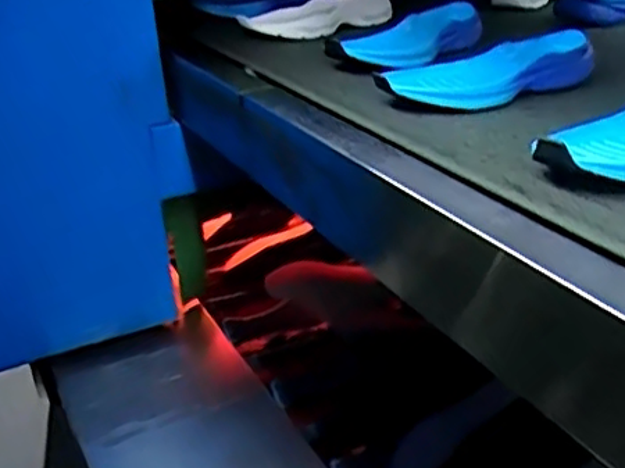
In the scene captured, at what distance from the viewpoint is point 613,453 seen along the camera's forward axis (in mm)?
676

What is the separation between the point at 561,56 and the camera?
790 millimetres

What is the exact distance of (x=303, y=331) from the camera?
4.457 ft

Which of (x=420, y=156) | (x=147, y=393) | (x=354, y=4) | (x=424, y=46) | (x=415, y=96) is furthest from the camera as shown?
(x=354, y=4)

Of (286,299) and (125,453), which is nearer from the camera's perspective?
(125,453)

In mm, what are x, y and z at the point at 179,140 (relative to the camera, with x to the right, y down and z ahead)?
(-184, -130, 1089)

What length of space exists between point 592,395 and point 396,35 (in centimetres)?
49.8

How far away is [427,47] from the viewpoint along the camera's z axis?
0.938m

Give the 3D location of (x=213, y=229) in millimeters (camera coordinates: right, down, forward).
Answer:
(-196, -8, 1542)

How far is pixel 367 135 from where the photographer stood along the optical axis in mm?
673

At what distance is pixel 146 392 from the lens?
1.055 metres

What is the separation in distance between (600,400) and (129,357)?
69.2 centimetres

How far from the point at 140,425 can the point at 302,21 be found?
1.953 feet

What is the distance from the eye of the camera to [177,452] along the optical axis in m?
0.967

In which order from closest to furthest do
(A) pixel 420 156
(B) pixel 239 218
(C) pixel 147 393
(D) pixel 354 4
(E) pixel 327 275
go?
(A) pixel 420 156, (C) pixel 147 393, (D) pixel 354 4, (E) pixel 327 275, (B) pixel 239 218

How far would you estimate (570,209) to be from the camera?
52.2 cm

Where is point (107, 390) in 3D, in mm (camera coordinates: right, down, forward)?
(-281, 216, 1075)

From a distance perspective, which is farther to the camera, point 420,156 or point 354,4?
point 354,4

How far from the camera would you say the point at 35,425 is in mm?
1145

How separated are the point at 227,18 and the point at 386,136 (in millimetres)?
608

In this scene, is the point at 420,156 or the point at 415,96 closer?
the point at 420,156

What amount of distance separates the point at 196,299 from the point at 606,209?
83.9cm

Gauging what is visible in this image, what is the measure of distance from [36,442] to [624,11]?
1059 mm
